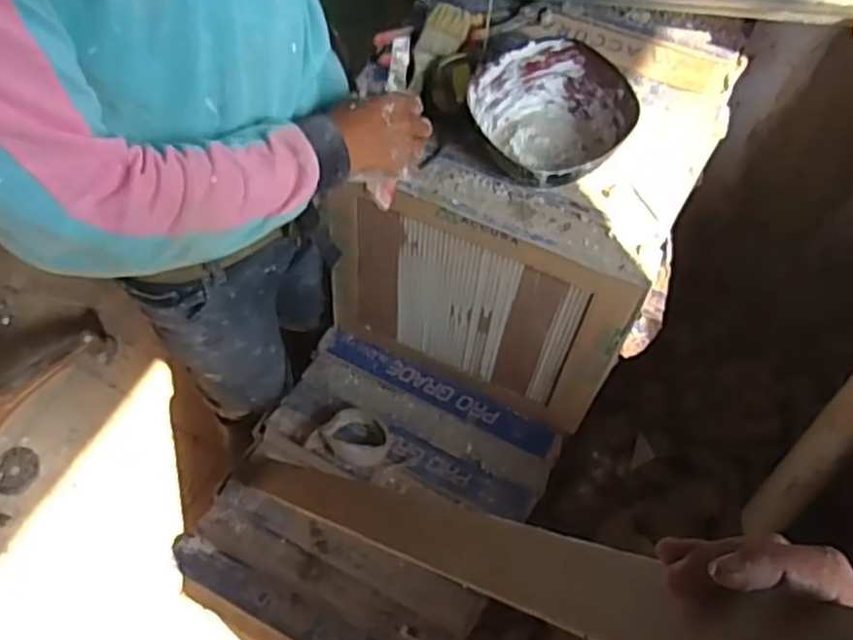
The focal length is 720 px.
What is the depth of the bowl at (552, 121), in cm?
78.6
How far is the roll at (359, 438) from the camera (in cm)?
106.3
